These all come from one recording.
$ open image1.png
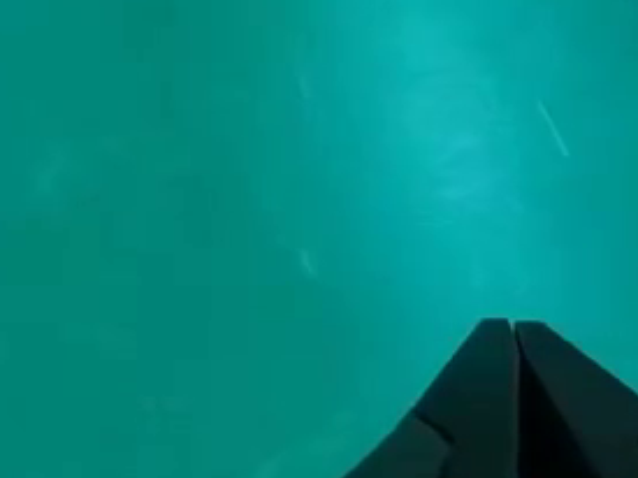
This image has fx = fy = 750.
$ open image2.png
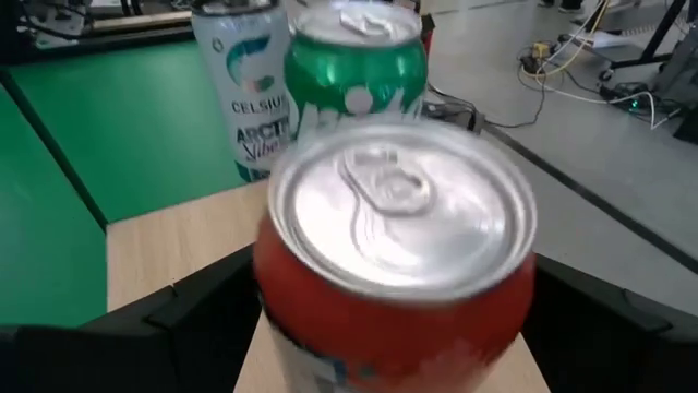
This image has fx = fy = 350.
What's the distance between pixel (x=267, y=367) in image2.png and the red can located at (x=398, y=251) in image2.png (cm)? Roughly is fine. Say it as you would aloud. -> Twelve centimetres
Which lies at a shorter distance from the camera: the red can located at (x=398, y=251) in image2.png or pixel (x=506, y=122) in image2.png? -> The red can located at (x=398, y=251) in image2.png
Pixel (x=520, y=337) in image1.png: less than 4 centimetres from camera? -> No
